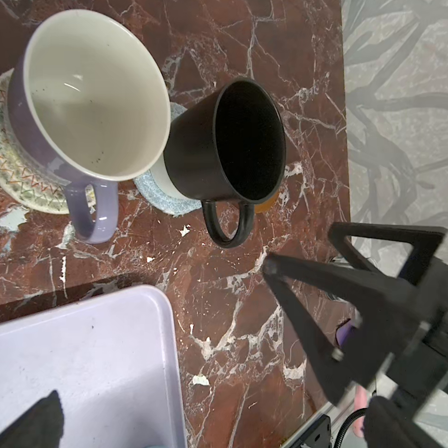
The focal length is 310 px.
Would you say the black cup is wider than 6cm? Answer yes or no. yes
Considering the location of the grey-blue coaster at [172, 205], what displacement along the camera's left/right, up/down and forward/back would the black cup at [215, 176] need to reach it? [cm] 4.3cm to the left, 1.2cm down and 8.8cm forward
